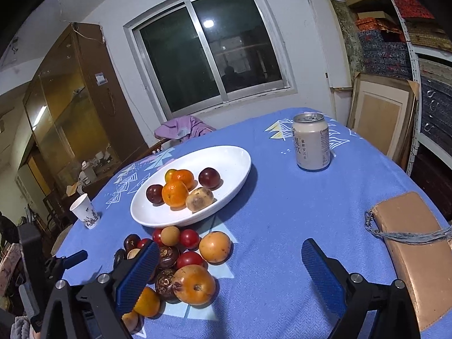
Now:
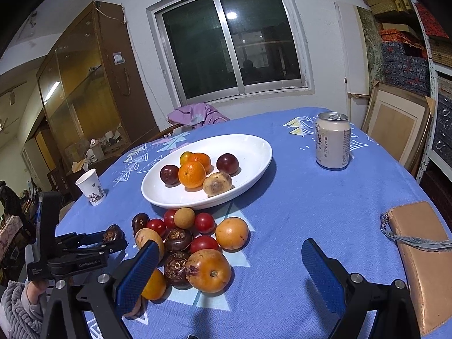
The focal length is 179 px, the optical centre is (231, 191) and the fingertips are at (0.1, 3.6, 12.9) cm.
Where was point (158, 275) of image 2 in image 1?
[149, 292]
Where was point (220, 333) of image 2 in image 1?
out of view
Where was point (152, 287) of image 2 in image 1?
[145, 304]
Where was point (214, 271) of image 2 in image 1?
[198, 285]
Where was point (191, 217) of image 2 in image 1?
[176, 235]
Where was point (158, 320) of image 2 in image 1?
[154, 333]
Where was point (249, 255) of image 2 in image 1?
[233, 266]
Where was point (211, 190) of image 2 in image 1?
[194, 207]
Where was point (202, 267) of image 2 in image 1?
[186, 282]
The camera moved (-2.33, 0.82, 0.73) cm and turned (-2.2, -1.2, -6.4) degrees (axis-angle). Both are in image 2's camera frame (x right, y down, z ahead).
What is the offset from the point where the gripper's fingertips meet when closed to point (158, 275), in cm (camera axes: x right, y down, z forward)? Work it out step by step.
Same point in image 1: (149, 292)
Lens distortion: too large to triangulate
Estimated depth ≈ 16.1 cm
Right of the camera ≈ -7.6 cm
Down from the camera ≈ 8.9 cm
From the fingertips = (right, down, depth) − fingertips = (-7.6, 8.9, 16.1) − (0.1, 3.6, 12.9) = (-7.7, 5.3, 3.2) cm
Would the fingertips close on that exact spot? no
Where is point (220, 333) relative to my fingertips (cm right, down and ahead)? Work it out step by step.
Same point in image 1: out of view, so can't triangulate
Estimated depth ≈ 12.4 cm
Right of the camera ≈ -0.9 cm
Down from the camera ≈ 13.0 cm
From the fingertips = (right, down, depth) − fingertips = (-0.9, 13.0, 12.4) − (0.1, 3.6, 12.9) = (-1.0, 9.4, -0.5) cm
Would the fingertips close on that exact spot? no
